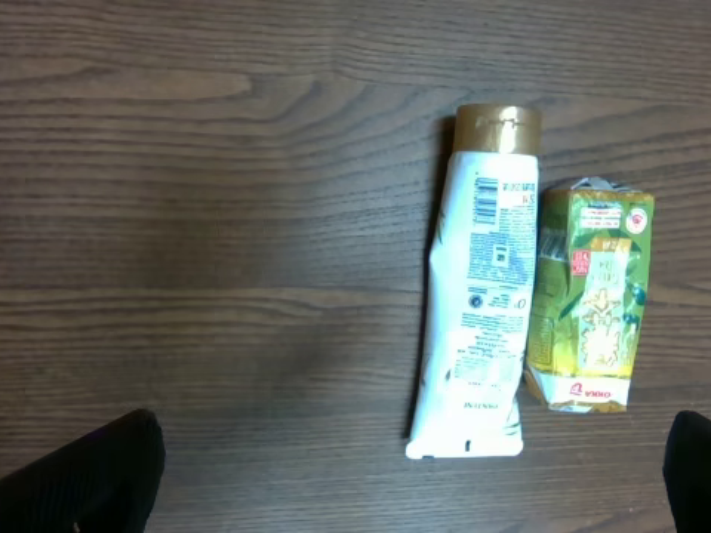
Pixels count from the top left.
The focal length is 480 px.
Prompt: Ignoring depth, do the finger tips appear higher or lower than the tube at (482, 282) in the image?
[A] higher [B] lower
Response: B

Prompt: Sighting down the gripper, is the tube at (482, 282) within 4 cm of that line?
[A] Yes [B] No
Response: B

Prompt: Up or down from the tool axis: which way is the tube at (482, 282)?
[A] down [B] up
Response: A

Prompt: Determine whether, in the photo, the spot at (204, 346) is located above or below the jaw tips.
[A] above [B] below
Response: A

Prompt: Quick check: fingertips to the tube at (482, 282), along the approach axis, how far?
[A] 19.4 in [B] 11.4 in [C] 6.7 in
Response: C

